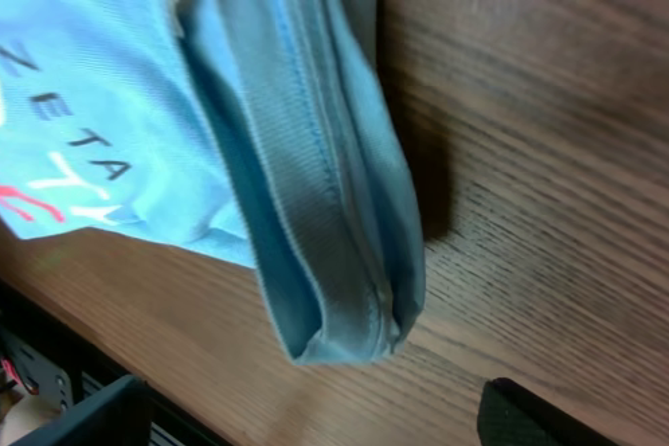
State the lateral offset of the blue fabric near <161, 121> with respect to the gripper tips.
left by 4.6 centimetres
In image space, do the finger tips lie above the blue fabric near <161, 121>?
no
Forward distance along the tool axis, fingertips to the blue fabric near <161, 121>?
6.1 centimetres
